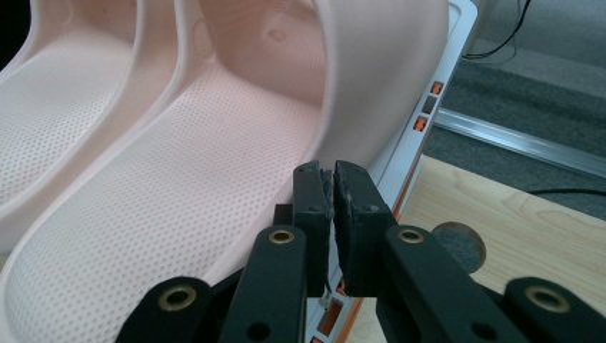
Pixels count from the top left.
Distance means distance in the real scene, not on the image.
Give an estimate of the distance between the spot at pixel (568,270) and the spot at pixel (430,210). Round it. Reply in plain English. The distance from the spot at pixel (568,270) to the spot at pixel (430,210) is 12 cm.
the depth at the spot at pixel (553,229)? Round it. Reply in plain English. The spot at pixel (553,229) sits 28 cm from the camera.
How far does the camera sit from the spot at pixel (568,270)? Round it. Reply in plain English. The estimated depth of the spot at pixel (568,270) from the camera is 26 cm.
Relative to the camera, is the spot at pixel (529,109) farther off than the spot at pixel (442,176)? Yes
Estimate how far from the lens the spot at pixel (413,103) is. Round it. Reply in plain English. The camera is separated from the spot at pixel (413,103) by 15 cm.
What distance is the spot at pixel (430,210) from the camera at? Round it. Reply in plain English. The spot at pixel (430,210) is at a depth of 31 cm.
